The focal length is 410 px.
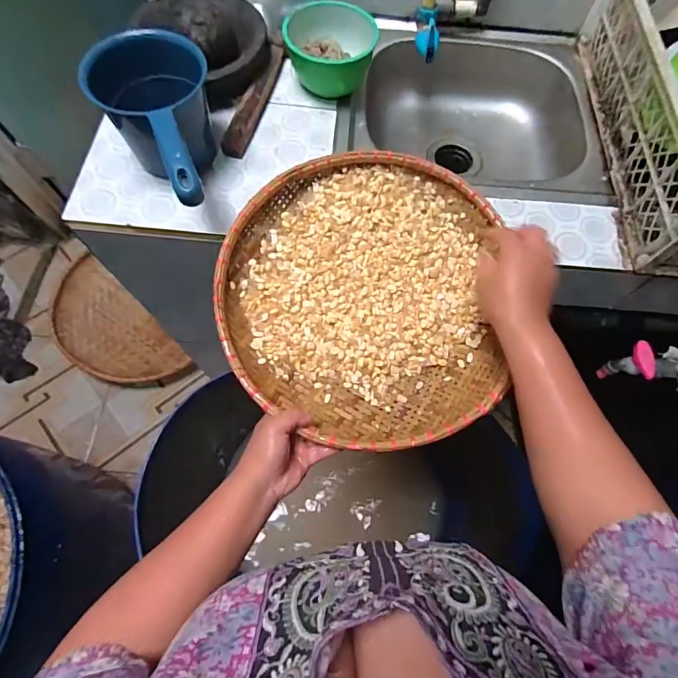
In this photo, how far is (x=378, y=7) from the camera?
0.691 m

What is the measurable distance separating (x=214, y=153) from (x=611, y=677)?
0.656 meters

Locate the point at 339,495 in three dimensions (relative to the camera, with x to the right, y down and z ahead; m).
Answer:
(0.003, 0.439, 1.149)

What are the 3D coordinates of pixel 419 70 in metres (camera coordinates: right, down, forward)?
(0.157, -0.520, 0.780)

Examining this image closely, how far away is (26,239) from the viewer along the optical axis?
152.9 centimetres

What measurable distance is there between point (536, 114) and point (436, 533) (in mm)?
990

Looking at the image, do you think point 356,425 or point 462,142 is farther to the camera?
point 462,142

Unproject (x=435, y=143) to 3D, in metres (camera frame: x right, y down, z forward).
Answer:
(0.188, -0.376, 0.777)

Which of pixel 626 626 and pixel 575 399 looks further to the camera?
pixel 575 399

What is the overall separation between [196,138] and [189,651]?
567mm

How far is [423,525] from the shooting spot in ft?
3.553

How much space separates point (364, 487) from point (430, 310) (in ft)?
2.598

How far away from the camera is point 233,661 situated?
0.751ft

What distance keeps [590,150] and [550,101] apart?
17.3 cm

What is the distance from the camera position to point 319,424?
461mm

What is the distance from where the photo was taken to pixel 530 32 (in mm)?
748

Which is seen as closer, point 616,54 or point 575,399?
point 575,399

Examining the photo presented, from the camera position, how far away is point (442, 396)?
1.573 ft

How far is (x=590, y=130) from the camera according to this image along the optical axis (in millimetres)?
648

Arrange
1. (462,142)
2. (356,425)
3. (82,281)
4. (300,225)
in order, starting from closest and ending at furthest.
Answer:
1. (356,425)
2. (300,225)
3. (462,142)
4. (82,281)

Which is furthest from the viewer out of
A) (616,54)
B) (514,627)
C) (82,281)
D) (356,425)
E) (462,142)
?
(82,281)

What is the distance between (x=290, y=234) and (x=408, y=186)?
16.7 cm

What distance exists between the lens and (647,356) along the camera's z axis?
0.630 metres
